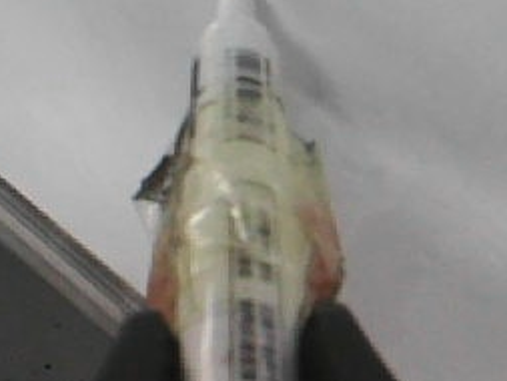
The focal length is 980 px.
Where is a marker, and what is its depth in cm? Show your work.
Pixel: (245, 243)
Endpoints: (149, 298), (321, 298)
Span in pixels = 321 - 149 = 172 px
True span ~ 2.0 cm
Depth = focal length * true span / span in pixels = 980 * 2.0 / 172 = 11.4 cm
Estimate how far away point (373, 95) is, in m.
0.180
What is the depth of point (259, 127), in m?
0.131
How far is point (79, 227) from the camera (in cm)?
26.3
